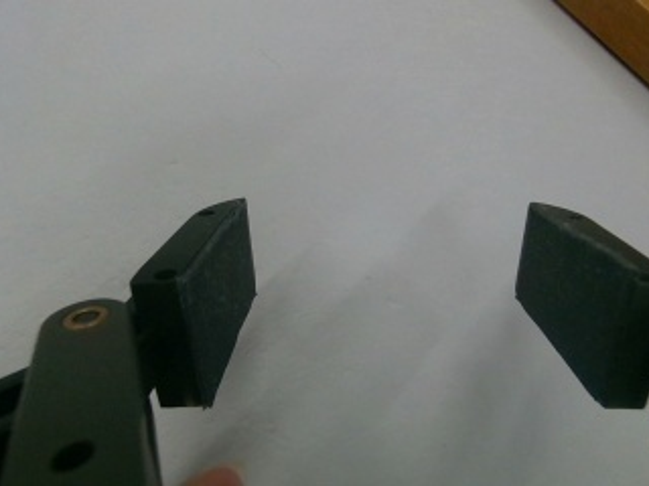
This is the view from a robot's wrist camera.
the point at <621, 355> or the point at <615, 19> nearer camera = point at <621, 355>
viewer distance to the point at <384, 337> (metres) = 0.117
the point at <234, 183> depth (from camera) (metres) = 0.137
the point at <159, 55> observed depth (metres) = 0.158
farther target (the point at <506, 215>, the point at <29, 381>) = point at <506, 215>
